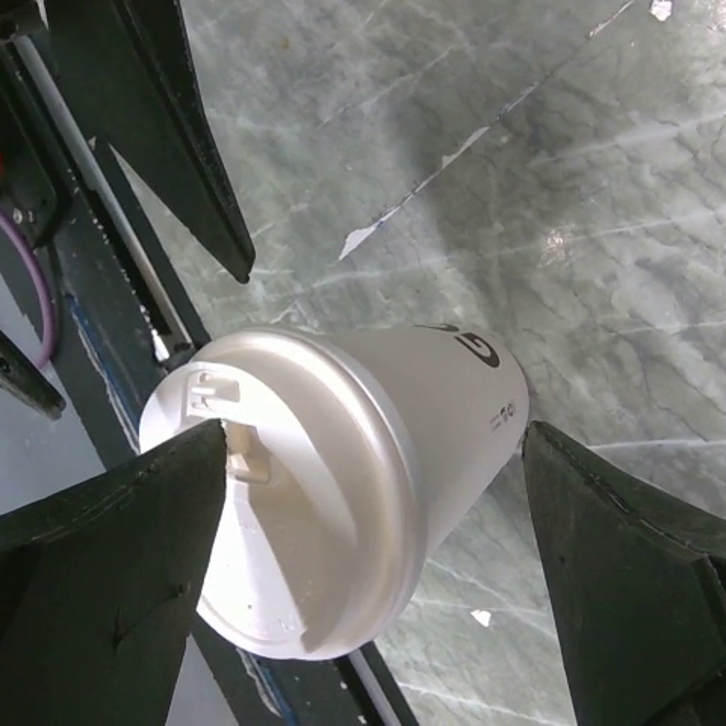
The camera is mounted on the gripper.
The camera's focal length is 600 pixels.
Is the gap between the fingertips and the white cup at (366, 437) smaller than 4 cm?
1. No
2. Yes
2
